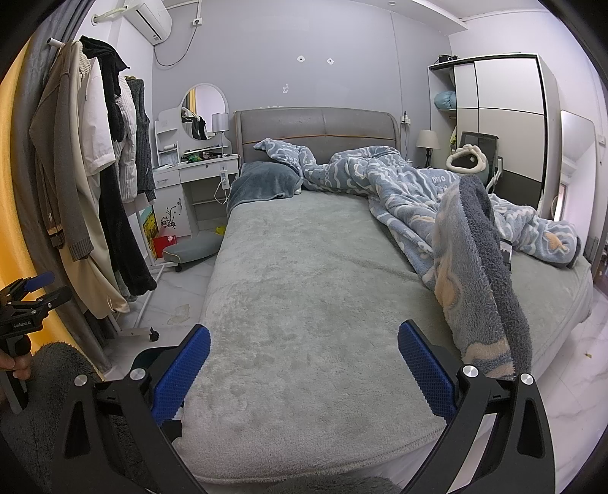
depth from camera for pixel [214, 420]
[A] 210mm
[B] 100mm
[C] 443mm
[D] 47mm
A
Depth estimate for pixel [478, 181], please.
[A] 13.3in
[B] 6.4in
A
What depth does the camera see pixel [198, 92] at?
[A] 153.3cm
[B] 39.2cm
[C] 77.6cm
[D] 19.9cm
A
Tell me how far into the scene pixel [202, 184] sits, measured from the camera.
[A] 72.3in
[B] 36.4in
A
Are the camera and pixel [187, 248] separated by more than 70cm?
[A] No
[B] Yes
B
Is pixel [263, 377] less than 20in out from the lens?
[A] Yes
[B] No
A
